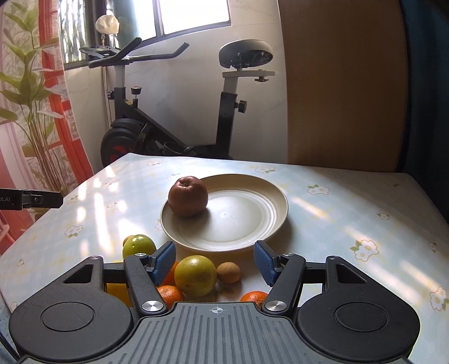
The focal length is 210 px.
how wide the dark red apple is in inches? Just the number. 2.5
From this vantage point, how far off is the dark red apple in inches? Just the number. 12.4
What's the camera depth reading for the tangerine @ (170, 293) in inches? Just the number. 7.7
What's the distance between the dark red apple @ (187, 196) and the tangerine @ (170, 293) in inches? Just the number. 6.1
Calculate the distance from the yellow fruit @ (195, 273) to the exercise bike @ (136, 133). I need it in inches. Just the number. 37.7
